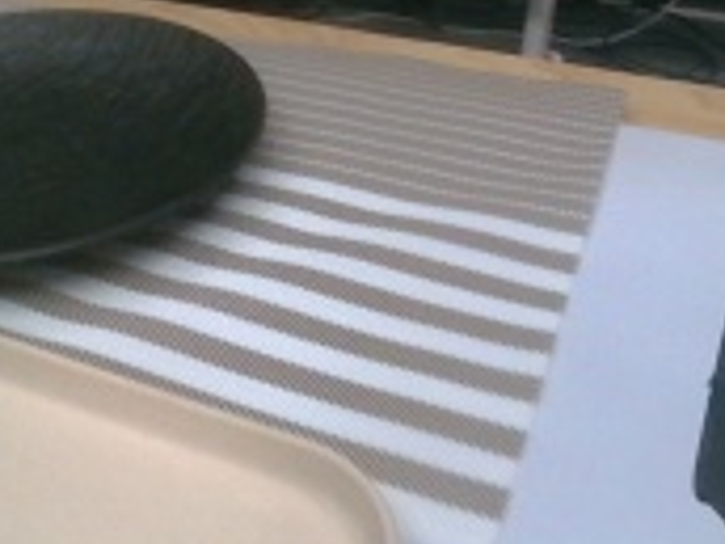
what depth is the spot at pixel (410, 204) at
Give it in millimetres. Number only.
356
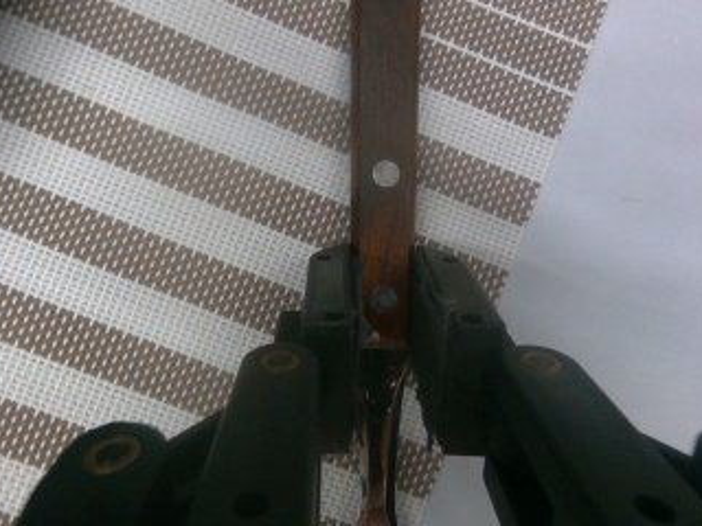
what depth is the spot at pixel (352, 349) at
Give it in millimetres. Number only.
71
